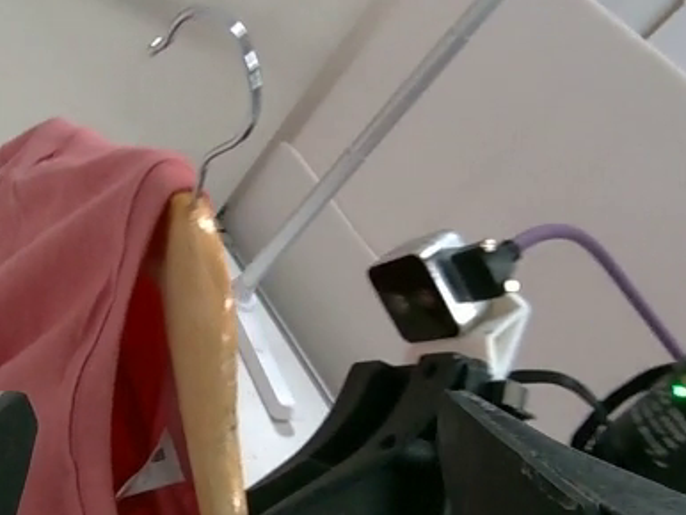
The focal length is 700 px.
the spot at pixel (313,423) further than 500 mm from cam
yep
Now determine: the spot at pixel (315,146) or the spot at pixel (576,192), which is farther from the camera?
spot at pixel (315,146)
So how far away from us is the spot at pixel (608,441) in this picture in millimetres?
285
